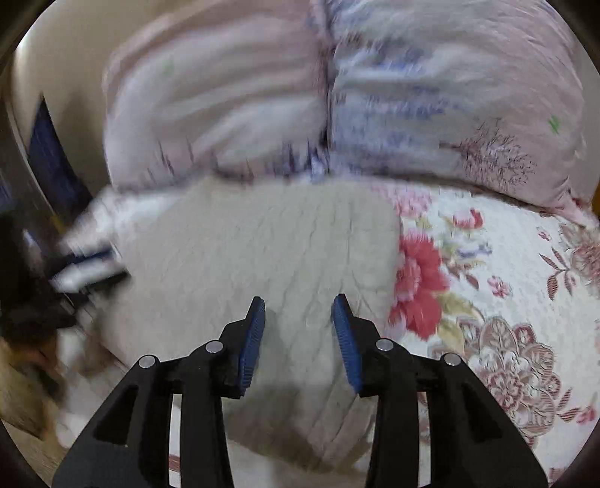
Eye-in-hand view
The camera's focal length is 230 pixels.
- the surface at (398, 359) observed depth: 0.067 m
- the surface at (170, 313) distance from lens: 0.145 m
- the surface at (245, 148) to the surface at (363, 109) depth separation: 0.041 m
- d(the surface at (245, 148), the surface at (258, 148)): 0.017 m
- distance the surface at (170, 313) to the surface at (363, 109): 0.276 m
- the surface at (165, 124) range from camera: 0.254 m
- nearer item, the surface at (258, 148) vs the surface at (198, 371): The surface at (198, 371)
